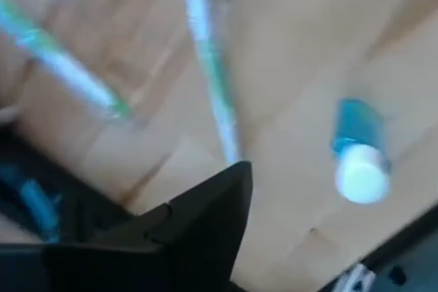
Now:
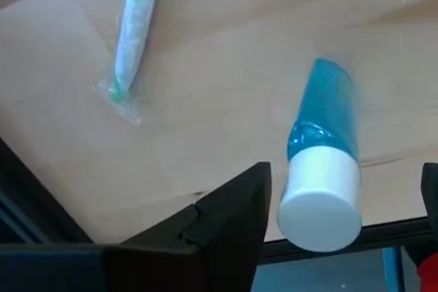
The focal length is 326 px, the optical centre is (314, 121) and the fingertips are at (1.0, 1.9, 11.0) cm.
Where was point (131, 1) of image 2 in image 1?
[225, 127]
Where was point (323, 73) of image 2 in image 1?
[347, 108]
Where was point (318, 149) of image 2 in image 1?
[352, 148]
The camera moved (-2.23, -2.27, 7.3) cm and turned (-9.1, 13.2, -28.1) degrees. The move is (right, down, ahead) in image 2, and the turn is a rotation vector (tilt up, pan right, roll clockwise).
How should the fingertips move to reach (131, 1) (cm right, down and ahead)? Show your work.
Match in image 1: (225, 127)
Lens distortion: small, but there's too little parallax to triangulate reliably
Depth by eye: about 15.0 cm
Right of the camera = (x - centre x) * depth / focal length = (131 - 314) * 15.0 / 326 = -8.4 cm
Down from the camera = (y - centre y) * depth / focal length = (1 - 121) * 15.0 / 326 = -5.5 cm
Offset = (right, down, depth) - fingertips = (-8.4, -5.5, 15.0) - (1.0, 1.9, 11.0) = (-9.4, -7.4, 4.0) cm
If I closed now, would that point be between the fingertips? no
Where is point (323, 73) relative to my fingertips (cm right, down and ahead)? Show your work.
Match in image 1: (347, 108)
Lens distortion: small
Corrected for the turn = (347, 108) rotated by (9.1, -13.2, 28.1) degrees = (289, 56)
Parallax in x = 289 - 323 = -34 px
Pixels from centre = 289 - 314 = -25 px
Depth = (focal length * move right - pixels from centre * move ahead) / parallax = (326 * (-2.23) - (-25) * 7.3) / (-34) = (-726.98 - (-182.5)) / (-34) = -544.48 / (-34) = 16.0 cm
Right of the camera = (x - centre x) * depth / focal length = (323 - 314) * 16.0 / 326 = 0.4 cm
Down from the camera = (y - centre y) * depth / focal length = (73 - 121) * 16.0 / 326 = -2.4 cm
Offset = (right, down, depth) - fingertips = (0.4, -2.4, 16.0) - (1.0, 1.9, 11.0) = (-0.6, -4.3, 5.0) cm
If I closed now, would that point be between the fingertips? no
